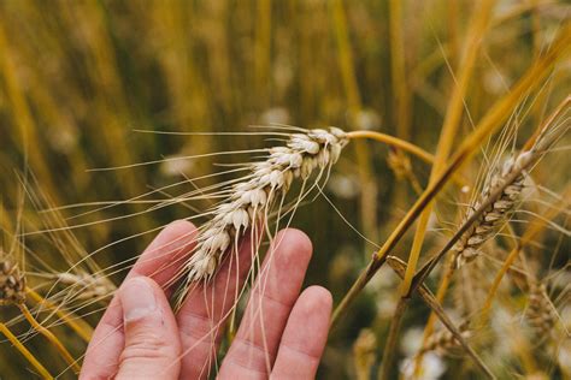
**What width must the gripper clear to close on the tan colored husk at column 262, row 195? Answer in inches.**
0.6 in

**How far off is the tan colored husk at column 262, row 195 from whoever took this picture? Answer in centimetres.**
30.3 cm

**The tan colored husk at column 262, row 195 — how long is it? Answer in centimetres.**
7.6 cm

